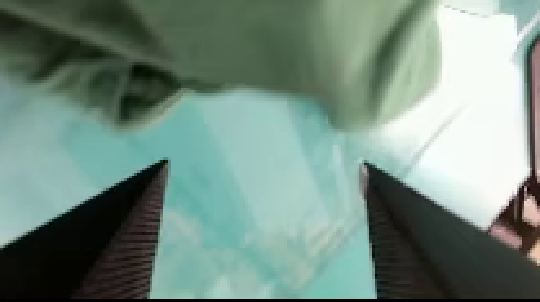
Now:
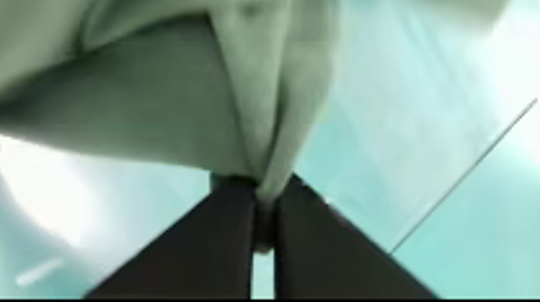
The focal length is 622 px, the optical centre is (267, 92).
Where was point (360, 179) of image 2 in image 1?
[275, 203]
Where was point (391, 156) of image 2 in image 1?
[311, 176]
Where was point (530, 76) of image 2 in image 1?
[451, 87]
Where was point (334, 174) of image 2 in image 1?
[249, 199]
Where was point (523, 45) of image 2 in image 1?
[451, 54]
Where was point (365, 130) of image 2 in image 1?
[290, 147]
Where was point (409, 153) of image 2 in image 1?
[329, 172]
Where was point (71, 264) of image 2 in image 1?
out of view
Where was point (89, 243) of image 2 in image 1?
out of view
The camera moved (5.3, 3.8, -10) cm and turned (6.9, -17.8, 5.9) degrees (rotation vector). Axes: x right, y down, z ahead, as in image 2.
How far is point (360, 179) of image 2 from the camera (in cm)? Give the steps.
Match in image 1: (275, 203)
Lens distortion: small
Corrected for the turn = (275, 203) rotated by (-6.9, 17.8, -5.9) degrees = (496, 280)
Parallax in x = 496 − 360 = 136 px
Pixels from centre = 496 − 267 = 229 px
Depth = (focal length × move right − pixels from centre × move ahead) ÷ parallax = (622 × 5.3 − 229 × (-10)) ÷ 136 = (3296.6 − (-2290)) ÷ 136 = 5586.6 ÷ 136 = 41.1 cm
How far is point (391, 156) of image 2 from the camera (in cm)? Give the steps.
Match in image 1: (311, 176)
Lens distortion: small
Corrected for the turn = (311, 176) rotated by (-6.9, 17.8, -5.9) degrees = (534, 248)
Parallax in x = 534 − 391 = 143 px
Pixels from centre = 534 − 267 = 267 px
Depth = (focal length × move right − pixels from centre × move ahead) ÷ parallax = (622 × 5.3 − 267 × (-10)) ÷ 143 = (3296.6 − (-2670)) ÷ 143 = 5966.6 ÷ 143 = 41.7 cm
